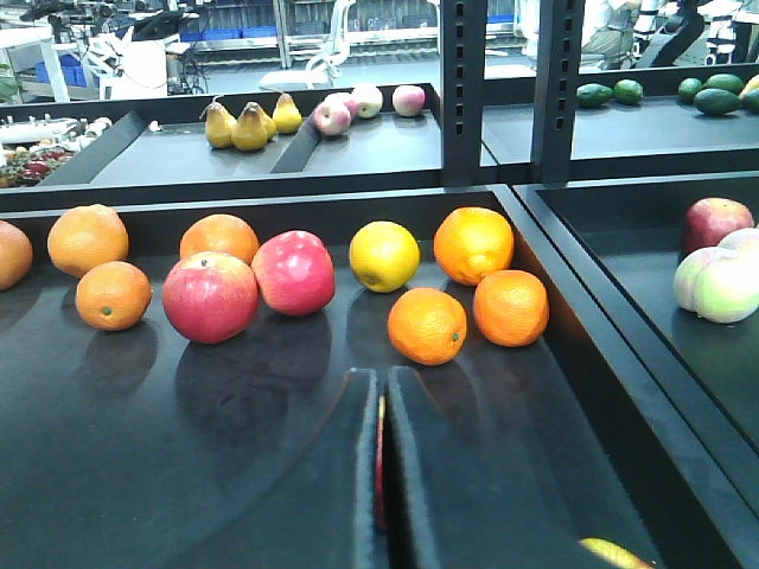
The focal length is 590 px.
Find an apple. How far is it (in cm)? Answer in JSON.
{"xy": [209, 287], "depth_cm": 58.6}
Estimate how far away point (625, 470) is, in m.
0.426
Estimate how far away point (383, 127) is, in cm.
139.2
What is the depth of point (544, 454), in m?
0.464
